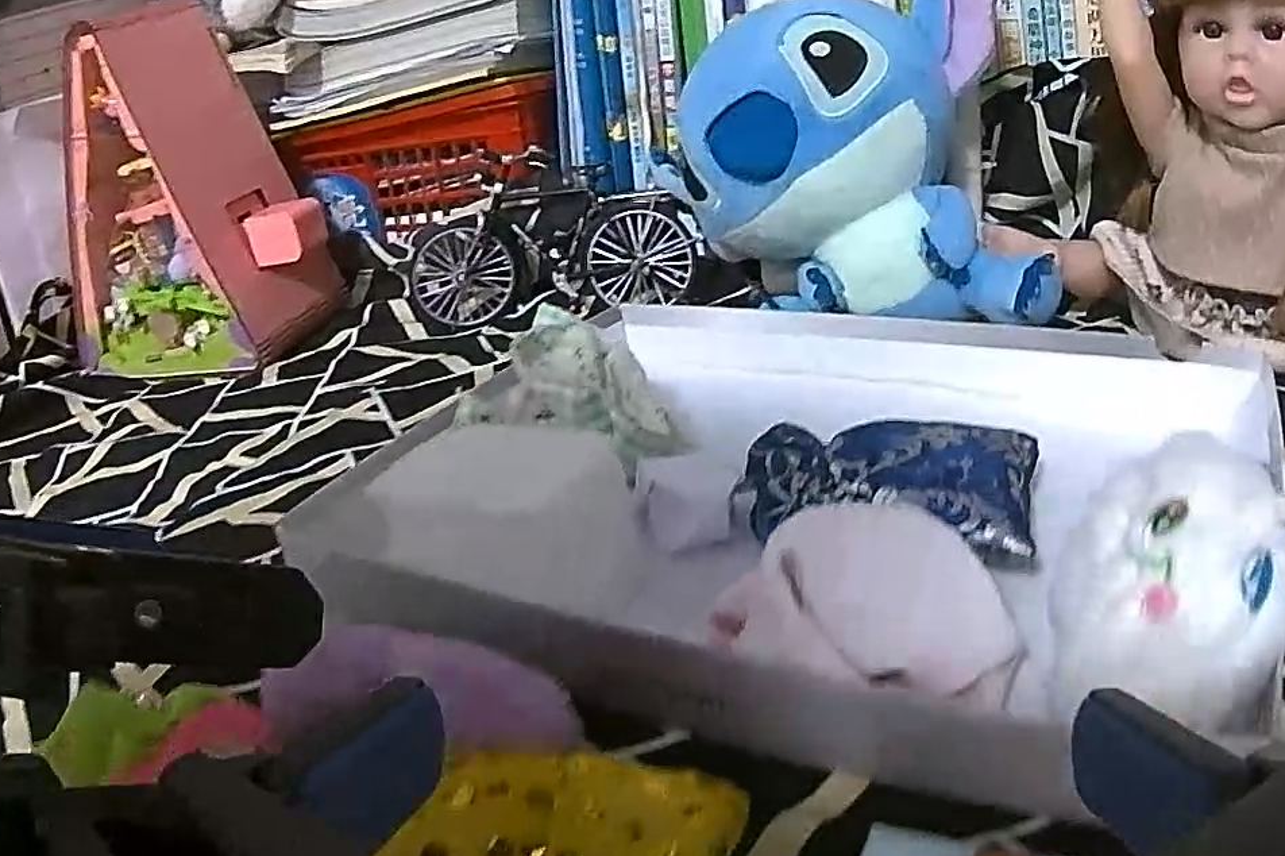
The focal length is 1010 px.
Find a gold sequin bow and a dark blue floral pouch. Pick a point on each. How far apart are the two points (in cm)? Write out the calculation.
Gold sequin bow: pixel (625, 851), depth: about 18.3 cm
Dark blue floral pouch: pixel (963, 473), depth: about 30.1 cm
Gap in the image plane: about 11.2 cm
Depth gap = 30.1 - 18.3 = 11.8 cm
Straight-line distance = sqrt(gap in the image plane^2 + depth gap^2) = sqrt(11.2^2 + 11.8^2) = 16.3 cm
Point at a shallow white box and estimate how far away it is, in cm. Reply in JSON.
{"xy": [1098, 400], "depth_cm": 39.4}
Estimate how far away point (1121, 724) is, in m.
0.121
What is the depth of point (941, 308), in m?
0.464
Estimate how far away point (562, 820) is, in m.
0.186
